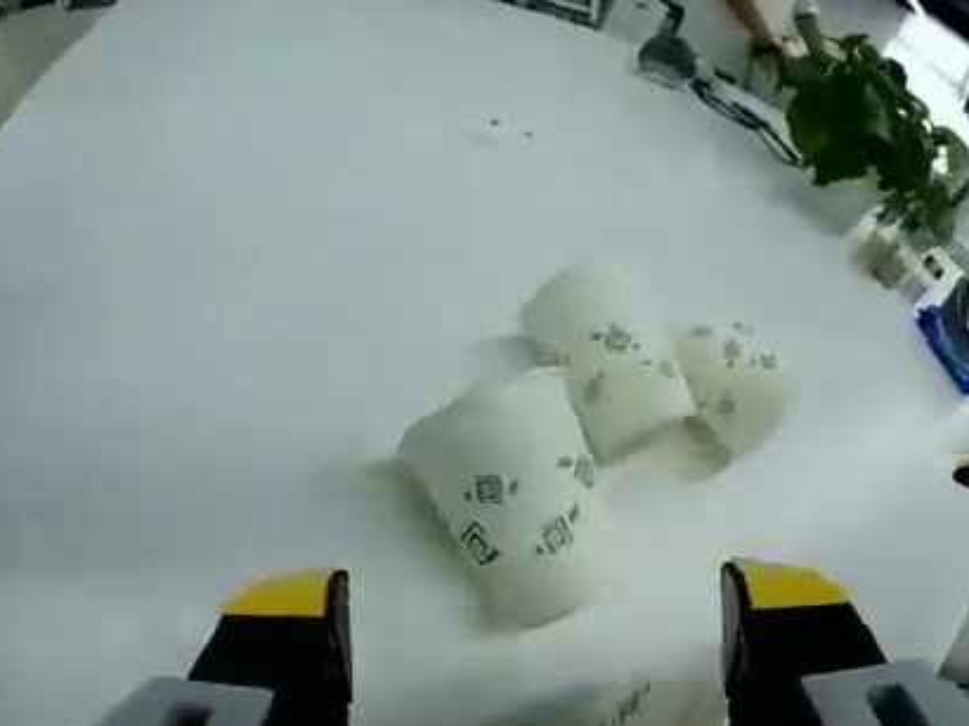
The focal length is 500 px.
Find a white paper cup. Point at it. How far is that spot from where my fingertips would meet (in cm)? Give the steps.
Where the fingertips would meet: at (518, 532), depth ≈ 12.4 cm
White paper cup: at (599, 322), depth ≈ 22.9 cm
Ahead = object depth − fingertip depth = 22.9 − 12.4 = 10.5 cm
Right of the fingertips ≈ 3.5 cm
Down from the fingertips ≈ -5.8 cm
Straight-line distance = √(ahead² + right² + down²) = √(10.5² + 3.5² + (-5.8)²) = 12.5 cm
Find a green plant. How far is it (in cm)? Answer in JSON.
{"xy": [856, 117], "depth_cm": 54.6}
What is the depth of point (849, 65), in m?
0.532
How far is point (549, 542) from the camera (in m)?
0.155
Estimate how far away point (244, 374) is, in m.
0.203
